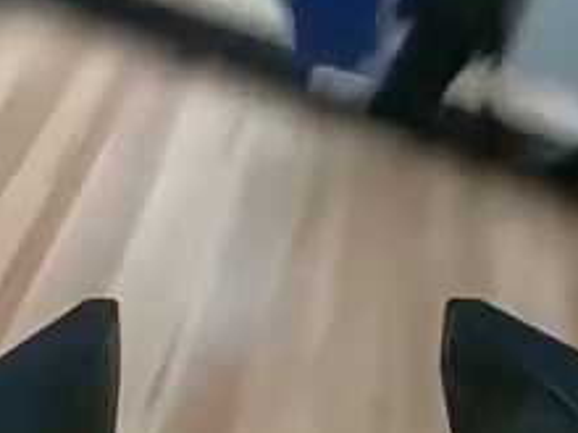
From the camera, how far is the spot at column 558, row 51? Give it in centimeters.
293.4 centimetres.
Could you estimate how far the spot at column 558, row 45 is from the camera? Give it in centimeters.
295.9 centimetres.
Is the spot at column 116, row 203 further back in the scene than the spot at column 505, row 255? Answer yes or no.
No.
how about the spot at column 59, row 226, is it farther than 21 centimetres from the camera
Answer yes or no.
Yes.
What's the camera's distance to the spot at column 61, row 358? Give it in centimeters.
8.4 centimetres.
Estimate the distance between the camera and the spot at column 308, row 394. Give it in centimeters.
49.8 centimetres.
